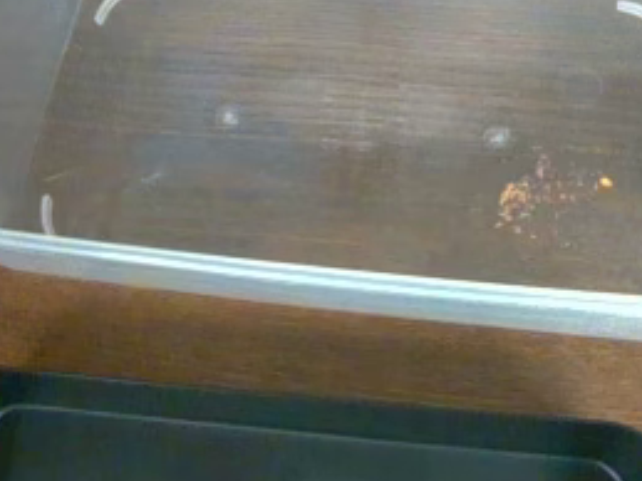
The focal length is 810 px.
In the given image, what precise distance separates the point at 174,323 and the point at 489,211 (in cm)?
13.7

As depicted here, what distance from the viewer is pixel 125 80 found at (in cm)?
37.3

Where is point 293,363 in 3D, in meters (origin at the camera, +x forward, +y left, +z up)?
(0.323, 0.010, -0.048)

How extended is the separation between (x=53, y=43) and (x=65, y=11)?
0.72 inches

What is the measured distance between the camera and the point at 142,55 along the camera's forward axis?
1.232ft

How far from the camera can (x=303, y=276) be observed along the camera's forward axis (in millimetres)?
234

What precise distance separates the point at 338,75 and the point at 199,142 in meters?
0.069

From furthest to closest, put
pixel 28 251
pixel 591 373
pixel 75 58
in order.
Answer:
pixel 75 58
pixel 591 373
pixel 28 251

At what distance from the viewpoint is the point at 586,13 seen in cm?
35.0

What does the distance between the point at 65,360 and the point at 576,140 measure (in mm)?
230

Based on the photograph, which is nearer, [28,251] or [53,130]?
[28,251]

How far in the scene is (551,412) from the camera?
0.302 m

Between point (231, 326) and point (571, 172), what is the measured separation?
0.153 metres

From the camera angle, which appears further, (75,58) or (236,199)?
(75,58)

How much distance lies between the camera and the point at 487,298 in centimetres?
22.5

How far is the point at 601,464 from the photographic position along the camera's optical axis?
0.950ft

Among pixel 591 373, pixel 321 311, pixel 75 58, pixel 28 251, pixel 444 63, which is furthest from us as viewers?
pixel 75 58

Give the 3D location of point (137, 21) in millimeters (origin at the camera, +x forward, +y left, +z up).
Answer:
(382, 87, 105)

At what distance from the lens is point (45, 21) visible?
0.367 meters

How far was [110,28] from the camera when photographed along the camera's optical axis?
0.382m

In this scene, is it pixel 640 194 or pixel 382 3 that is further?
pixel 382 3

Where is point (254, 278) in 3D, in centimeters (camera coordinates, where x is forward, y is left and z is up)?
(24.2, 1.9, -1.1)

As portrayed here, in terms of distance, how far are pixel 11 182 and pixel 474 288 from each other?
0.222 metres
